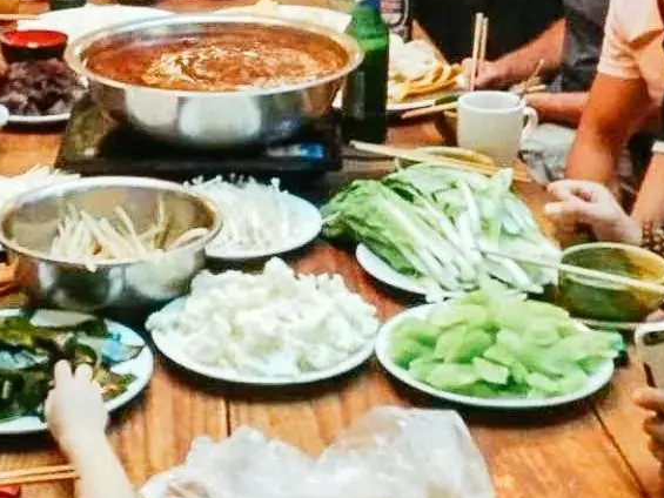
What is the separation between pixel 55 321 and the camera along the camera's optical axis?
177 cm

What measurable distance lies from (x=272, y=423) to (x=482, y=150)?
98 cm

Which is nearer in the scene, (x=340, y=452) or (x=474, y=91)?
(x=340, y=452)

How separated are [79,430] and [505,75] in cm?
234

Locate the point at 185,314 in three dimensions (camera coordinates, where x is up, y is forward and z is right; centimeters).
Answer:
(-9, 179, -20)

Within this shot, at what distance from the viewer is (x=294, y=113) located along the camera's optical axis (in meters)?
2.16

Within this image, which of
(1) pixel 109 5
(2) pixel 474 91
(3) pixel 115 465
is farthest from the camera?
(1) pixel 109 5

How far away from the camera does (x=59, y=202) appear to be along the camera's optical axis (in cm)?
196

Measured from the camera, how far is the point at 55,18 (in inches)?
127

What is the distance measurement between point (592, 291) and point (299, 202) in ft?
1.75

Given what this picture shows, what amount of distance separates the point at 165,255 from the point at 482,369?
441mm

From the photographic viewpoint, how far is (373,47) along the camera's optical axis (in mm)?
2494

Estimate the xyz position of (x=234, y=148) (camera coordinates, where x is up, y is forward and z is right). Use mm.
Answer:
(164, 2173, -160)

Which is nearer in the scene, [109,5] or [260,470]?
[260,470]

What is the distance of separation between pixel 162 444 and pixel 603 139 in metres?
1.67

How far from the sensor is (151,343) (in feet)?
5.85

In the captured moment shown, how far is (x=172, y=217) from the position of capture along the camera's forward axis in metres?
1.98

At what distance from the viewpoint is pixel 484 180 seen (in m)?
2.17

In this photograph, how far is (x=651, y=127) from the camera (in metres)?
3.30

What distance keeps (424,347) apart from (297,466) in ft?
1.01

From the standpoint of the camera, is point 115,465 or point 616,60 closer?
point 115,465

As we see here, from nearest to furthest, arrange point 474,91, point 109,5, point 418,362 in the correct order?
point 418,362 → point 474,91 → point 109,5

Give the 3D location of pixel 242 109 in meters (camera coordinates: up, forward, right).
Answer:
(0.22, 2.10, -0.14)
